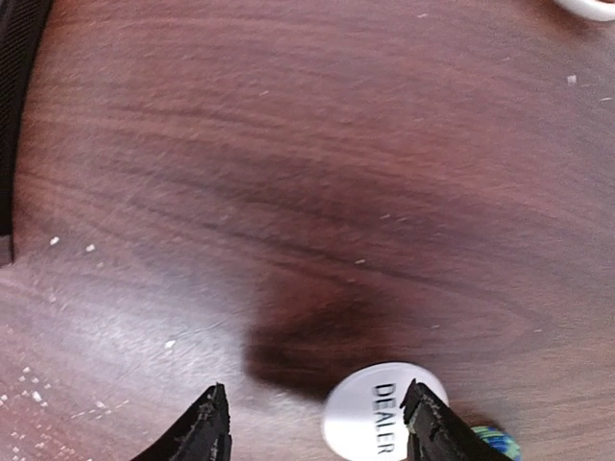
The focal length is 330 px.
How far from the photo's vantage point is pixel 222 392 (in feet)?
0.292

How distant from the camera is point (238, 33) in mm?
101

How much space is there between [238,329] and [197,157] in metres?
0.060

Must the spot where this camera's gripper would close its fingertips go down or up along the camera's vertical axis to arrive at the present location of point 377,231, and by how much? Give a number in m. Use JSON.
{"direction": "up", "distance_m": 0.053}

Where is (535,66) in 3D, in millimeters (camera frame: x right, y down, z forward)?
(90, -65, 99)

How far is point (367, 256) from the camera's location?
0.343 feet

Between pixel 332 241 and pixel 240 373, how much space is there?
0.190ft

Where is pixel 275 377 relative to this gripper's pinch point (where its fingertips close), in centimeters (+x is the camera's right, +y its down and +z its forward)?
(-1.5, -0.1, 1.5)

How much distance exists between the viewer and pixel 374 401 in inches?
4.08

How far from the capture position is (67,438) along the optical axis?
4.47 inches

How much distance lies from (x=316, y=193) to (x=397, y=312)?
4.8 cm

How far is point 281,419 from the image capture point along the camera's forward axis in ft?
0.356

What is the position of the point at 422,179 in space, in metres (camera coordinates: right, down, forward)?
(0.036, -0.016, 0.103)

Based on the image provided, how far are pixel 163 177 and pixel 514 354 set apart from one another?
14.8 cm

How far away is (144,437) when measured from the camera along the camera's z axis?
11.1cm

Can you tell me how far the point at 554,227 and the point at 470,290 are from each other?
4.4 centimetres

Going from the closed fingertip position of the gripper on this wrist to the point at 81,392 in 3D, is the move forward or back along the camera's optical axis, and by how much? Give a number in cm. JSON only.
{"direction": "forward", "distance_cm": 1.9}

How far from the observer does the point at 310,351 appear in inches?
4.20

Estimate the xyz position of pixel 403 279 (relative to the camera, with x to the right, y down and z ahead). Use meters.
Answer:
(0.030, 0.017, 0.104)

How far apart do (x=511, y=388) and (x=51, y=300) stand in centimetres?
20.0

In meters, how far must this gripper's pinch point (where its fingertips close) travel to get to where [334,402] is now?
0.016

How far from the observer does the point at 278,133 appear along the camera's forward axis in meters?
0.103
